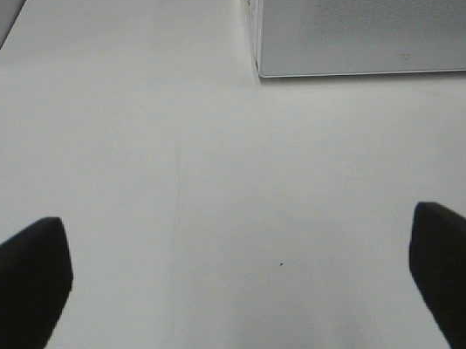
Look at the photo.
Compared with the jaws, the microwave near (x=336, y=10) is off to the right.
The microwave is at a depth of 476 millimeters.
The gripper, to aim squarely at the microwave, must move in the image up.
